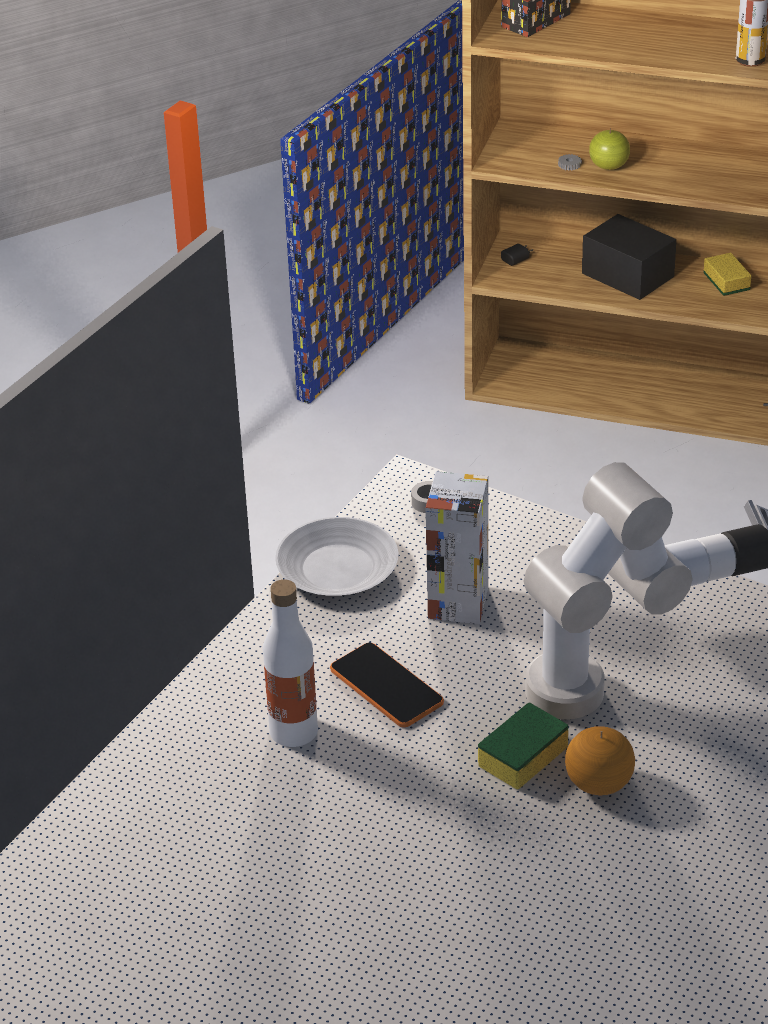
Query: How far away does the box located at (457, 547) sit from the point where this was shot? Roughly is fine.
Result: In this image, the depth of the box located at (457, 547) is roughly 2.8 m.
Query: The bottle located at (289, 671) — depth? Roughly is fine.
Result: Relative to the camera, the bottle located at (289, 671) sits at a depth of 2.7 m.
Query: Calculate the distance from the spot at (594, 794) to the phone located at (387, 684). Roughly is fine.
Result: Measured point to point, the spot at (594, 794) and the phone located at (387, 684) are 0.3 m apart.
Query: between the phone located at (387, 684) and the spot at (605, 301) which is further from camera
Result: Given the phone located at (387, 684) and the spot at (605, 301), the farther one from the lens is the spot at (605, 301).
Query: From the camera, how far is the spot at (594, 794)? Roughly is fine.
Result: The camera is separated from the spot at (594, 794) by 2.6 m.
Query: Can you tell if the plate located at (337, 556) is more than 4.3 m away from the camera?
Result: nope
